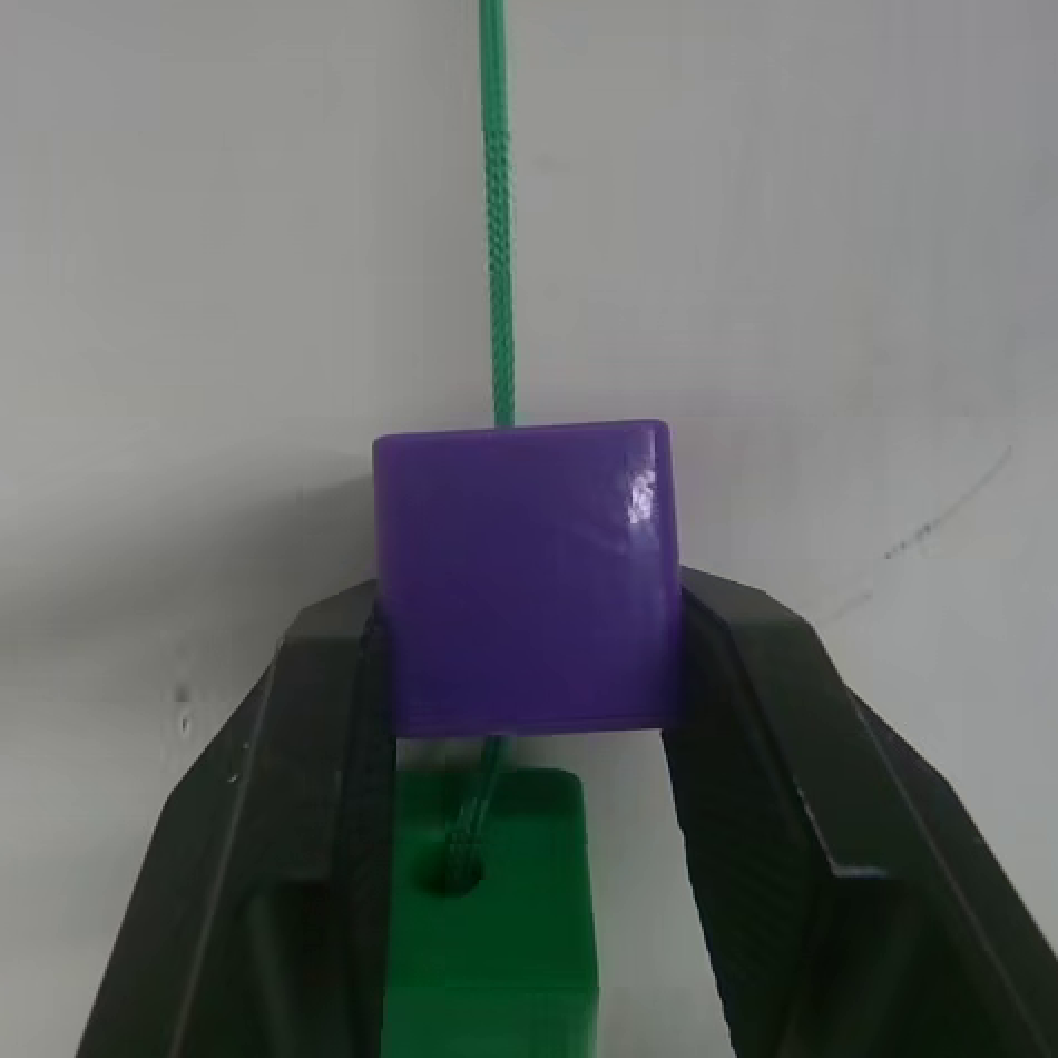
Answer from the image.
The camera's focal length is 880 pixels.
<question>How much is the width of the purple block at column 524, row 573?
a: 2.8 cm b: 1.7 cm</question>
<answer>a</answer>
